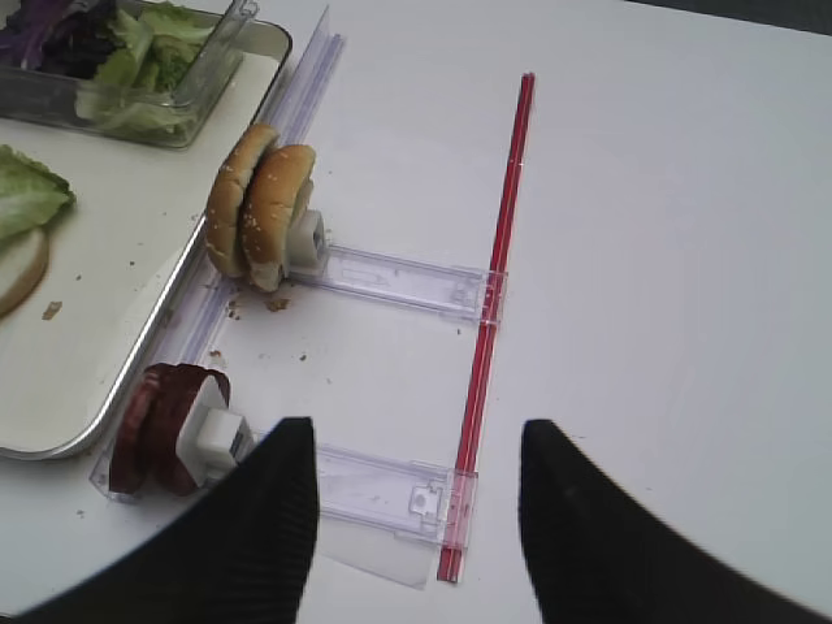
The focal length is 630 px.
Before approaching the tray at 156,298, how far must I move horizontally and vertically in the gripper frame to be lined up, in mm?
You'd move 156 millimeters left and 70 millimeters down.
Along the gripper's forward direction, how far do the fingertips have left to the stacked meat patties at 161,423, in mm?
Close to 145 millimeters.
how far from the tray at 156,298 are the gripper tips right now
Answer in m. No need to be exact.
0.31 meters away.
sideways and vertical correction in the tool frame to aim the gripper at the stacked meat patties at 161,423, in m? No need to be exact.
Move 0.11 meters left and 0.08 meters down.
